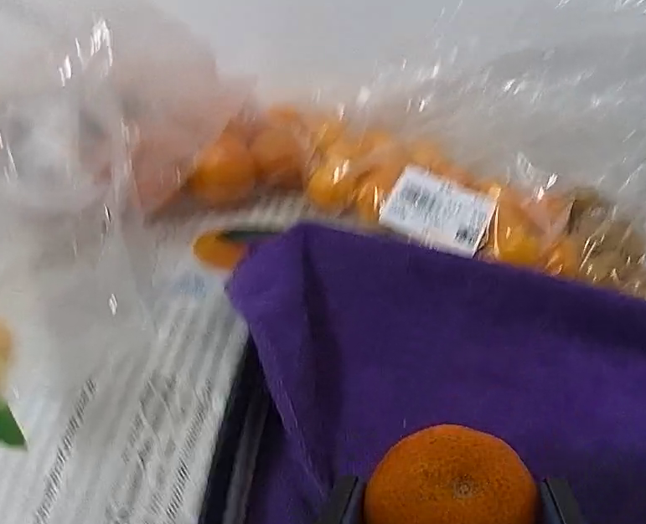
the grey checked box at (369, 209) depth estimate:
grey checked box not visible
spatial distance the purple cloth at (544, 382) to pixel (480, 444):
12.6 cm
